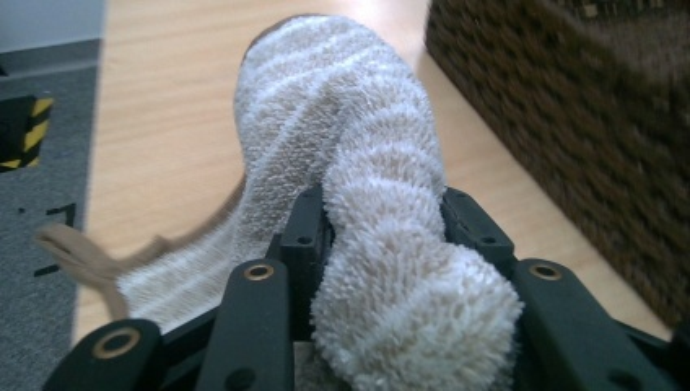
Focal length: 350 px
please estimate depth for the spot at pixel (401, 259)
No need to be exact. Answer: Roughly 0.07m.
distance camera the spot at pixel (145, 248)
No need to be exact. Answer: Roughly 0.16m.
the depth at the spot at pixel (38, 219)? No need to be exact. Answer: Roughly 0.89m.
Which one's further back, the spot at pixel (176, 302) or the spot at pixel (485, 28)? Answer: The spot at pixel (485, 28).
So how far away from us is the spot at pixel (51, 193) in this picture? No need to be exact. Answer: Roughly 0.95m.
